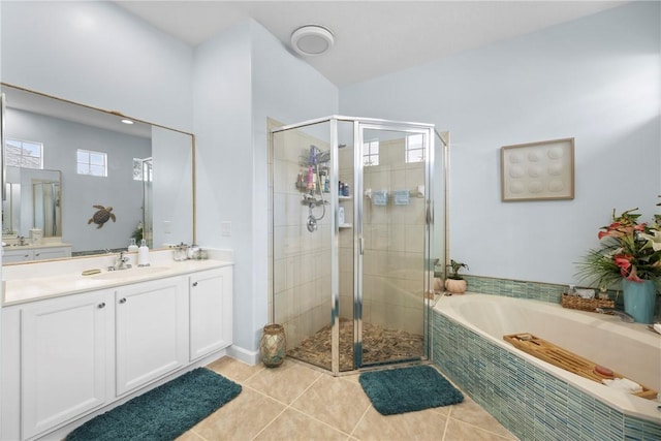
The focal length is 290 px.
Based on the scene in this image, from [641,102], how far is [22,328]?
13.3ft

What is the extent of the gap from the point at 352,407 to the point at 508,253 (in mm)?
1819

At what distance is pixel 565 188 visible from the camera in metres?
2.35

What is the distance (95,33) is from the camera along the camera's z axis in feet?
6.82

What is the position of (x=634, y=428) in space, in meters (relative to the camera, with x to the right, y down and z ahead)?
(1.23, 0.84, 1.20)

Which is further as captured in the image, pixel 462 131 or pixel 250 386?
pixel 462 131

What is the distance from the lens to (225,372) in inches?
87.8

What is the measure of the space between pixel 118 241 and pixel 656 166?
156 inches

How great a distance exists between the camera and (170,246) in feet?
8.29

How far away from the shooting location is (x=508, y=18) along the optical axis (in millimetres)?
2316

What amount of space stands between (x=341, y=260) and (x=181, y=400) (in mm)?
1382

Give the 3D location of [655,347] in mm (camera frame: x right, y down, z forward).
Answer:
(1938, 758, 1758)

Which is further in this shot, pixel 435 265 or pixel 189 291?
pixel 435 265

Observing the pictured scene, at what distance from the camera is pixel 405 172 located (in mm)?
2439

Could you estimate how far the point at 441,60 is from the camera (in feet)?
9.30

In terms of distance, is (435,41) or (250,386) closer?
(250,386)

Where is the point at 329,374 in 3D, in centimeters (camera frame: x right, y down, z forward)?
(0, 116, 221)

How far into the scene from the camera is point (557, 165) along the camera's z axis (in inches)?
93.4

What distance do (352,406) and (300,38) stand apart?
2.80m

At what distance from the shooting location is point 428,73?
2.91 m

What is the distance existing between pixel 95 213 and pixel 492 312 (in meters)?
3.14
